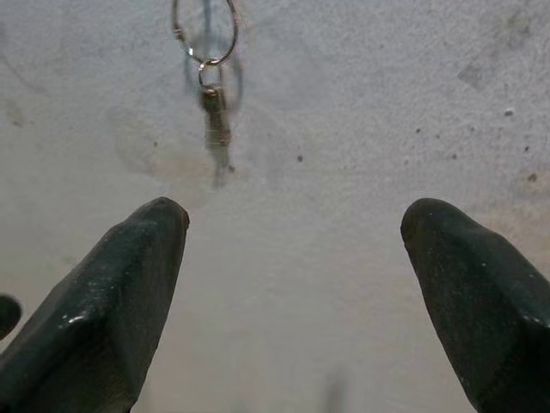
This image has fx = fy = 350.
Need depth of point <257, 134> from the camera. Tell me briefly. Answer: The scene depth at point <257, 134> is 201 mm.
How much distance separates the camera from point <479, 126>? Answer in a sentence. Answer: Relative to the camera, point <479, 126> sits at a depth of 151 mm.
I'm wondering how far point <491, 370> is from point <312, 70>. Answer in a sentence. Answer: Point <491, 370> lies at a distance from point <312, 70> of about 145 mm.
Judging by depth only, is point <309, 322> nearer to the viewer than point <491, 370>? (Y/N) Answer: N
Where along the depth axis is point <312, 70>, counting from the camera? Tell me briefly. Answer: The camera sees point <312, 70> at a depth of 171 mm.
